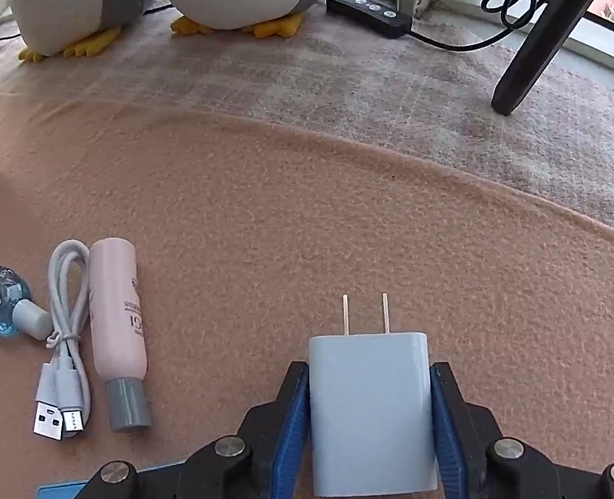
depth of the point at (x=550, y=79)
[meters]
0.205
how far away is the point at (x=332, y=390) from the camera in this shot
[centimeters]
10.2
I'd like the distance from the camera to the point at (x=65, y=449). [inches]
4.7
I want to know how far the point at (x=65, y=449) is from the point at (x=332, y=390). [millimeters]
113
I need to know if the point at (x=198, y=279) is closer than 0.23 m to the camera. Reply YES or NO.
YES
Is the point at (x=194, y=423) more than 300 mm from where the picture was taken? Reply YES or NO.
NO
